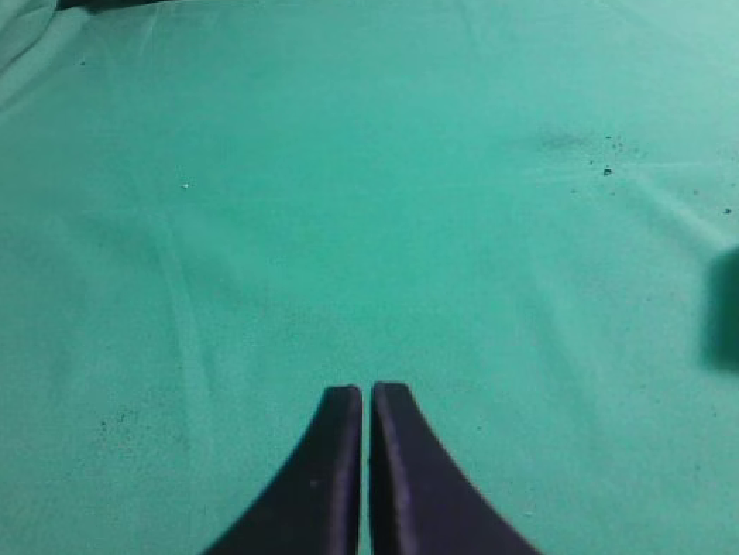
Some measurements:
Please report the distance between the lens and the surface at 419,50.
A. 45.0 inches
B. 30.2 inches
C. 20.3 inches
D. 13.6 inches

C. 20.3 inches

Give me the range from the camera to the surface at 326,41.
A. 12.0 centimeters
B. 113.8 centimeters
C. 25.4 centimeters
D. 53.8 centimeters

D. 53.8 centimeters

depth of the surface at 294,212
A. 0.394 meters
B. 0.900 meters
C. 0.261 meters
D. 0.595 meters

A. 0.394 meters

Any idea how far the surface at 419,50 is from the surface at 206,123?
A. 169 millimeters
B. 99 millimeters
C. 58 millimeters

A. 169 millimeters

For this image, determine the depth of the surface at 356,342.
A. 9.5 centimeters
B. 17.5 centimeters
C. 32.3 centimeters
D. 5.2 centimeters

C. 32.3 centimeters

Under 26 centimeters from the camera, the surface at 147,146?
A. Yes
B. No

B. No

